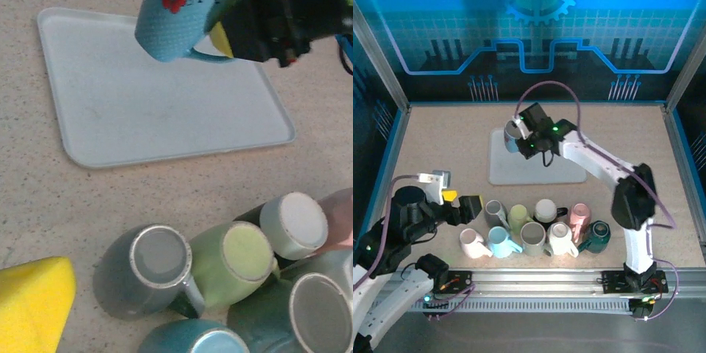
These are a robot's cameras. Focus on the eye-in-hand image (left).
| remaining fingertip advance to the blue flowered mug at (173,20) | 9.7 inches |
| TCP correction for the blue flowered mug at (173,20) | left 1.9 inches, up 2.3 inches |
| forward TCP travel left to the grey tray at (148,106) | 14.4 inches |
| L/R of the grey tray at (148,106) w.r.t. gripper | left |
